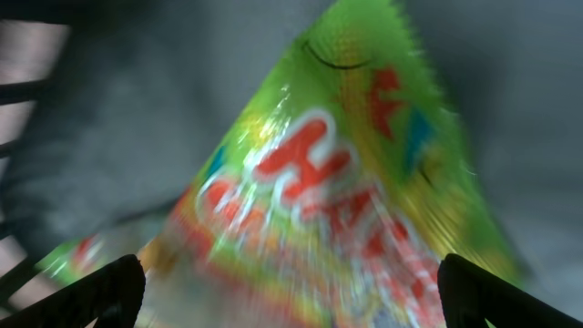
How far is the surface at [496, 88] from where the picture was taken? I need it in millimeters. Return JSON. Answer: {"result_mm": 112}
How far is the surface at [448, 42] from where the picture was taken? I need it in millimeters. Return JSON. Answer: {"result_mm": 110}
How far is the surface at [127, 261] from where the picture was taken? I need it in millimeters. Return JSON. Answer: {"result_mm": 87}
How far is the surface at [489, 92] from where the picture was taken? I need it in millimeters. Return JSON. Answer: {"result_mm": 113}
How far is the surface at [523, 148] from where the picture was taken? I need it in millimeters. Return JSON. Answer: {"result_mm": 118}
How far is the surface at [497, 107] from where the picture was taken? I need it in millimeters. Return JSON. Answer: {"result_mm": 115}
